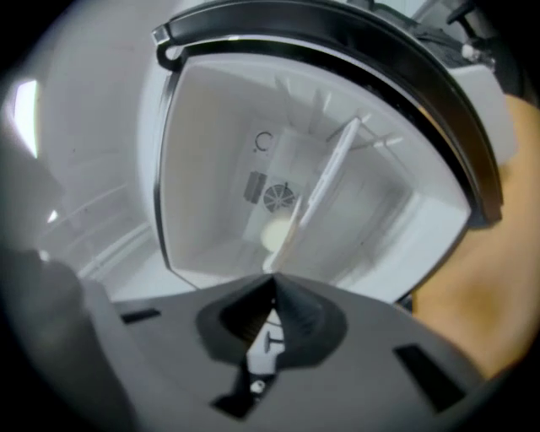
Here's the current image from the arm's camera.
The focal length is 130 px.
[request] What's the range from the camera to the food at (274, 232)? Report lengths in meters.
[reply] approximately 0.198 m
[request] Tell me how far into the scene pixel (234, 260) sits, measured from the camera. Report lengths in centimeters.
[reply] approximately 31.4 cm
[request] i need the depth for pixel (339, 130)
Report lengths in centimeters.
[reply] approximately 14.4 cm
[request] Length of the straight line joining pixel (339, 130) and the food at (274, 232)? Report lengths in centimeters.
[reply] approximately 17.7 cm
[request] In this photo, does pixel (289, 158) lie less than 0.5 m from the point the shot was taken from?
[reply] yes
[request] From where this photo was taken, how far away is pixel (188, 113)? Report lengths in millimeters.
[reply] approximately 112 mm
